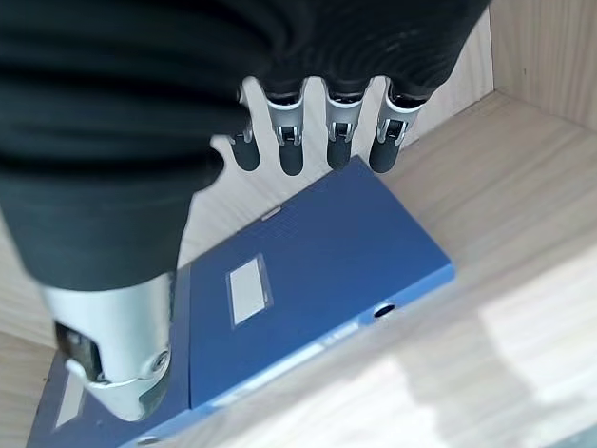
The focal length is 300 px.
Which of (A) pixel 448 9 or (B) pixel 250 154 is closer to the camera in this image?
(A) pixel 448 9

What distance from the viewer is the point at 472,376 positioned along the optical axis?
26.2 cm

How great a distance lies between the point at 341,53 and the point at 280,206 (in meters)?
0.375

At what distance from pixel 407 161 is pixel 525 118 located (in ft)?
0.473

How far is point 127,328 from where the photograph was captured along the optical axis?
80 millimetres

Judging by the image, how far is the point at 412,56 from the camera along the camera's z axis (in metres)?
0.079

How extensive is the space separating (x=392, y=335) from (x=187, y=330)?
258mm

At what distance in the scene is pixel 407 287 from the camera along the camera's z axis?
11.59 inches

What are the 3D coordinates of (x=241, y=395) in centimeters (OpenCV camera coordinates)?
(-6.4, 19.2, 32.8)

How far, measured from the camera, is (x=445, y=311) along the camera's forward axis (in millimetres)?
303

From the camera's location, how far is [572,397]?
8.97 inches

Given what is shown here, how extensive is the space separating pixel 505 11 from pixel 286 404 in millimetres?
489

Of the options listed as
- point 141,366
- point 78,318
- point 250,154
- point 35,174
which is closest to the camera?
point 35,174

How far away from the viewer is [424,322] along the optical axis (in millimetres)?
305

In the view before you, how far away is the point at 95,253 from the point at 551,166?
43.8 centimetres

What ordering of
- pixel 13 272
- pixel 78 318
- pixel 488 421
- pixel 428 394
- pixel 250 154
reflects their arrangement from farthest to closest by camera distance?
pixel 13 272 > pixel 428 394 > pixel 488 421 > pixel 250 154 > pixel 78 318

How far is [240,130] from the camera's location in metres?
0.069

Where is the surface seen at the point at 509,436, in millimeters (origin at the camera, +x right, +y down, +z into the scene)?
(160, 161, 229)

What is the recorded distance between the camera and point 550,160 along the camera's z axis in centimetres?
35.5

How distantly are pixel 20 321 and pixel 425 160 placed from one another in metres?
0.656

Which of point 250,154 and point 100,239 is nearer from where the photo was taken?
point 100,239

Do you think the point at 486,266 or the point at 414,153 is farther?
the point at 414,153

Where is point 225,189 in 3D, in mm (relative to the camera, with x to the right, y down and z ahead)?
(-99, -46, 404)
